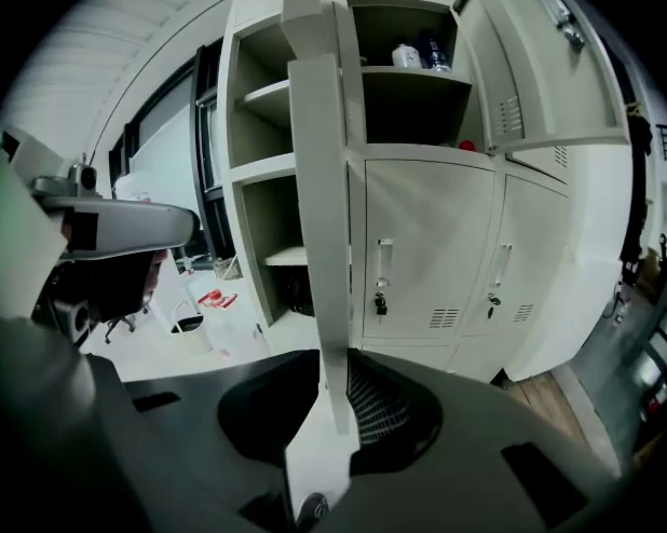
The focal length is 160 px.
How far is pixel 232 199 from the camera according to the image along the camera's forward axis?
32.6 centimetres

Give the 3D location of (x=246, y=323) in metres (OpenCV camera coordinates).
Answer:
(-0.471, 0.305, 0.796)

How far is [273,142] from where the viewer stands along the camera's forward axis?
48.5cm

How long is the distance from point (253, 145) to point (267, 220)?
225mm

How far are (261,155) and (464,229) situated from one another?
56.7 centimetres

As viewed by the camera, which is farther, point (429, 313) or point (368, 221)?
point (429, 313)

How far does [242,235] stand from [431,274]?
0.442 metres

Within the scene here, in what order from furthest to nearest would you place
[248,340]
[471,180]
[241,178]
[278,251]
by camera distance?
1. [248,340]
2. [278,251]
3. [241,178]
4. [471,180]

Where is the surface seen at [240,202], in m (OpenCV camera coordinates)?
(-0.221, -0.154, 0.344)

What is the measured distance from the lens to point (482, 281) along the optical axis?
0.296 meters

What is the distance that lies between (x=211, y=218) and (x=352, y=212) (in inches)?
54.51

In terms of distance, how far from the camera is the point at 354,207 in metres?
0.294

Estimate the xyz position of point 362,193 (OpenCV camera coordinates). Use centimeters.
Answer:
(5.2, -13.3, 28.1)

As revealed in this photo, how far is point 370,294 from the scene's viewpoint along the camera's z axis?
362 millimetres

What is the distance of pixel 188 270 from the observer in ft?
4.128

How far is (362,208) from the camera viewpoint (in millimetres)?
293

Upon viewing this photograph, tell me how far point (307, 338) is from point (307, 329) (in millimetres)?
28

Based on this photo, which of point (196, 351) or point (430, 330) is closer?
point (430, 330)

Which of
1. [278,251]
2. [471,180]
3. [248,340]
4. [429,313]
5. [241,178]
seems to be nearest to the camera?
[471,180]

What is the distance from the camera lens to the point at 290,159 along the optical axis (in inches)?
10.81

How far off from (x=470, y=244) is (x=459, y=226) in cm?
4.8

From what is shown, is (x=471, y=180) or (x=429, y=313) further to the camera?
(x=429, y=313)

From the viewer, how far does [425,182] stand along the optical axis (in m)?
0.251
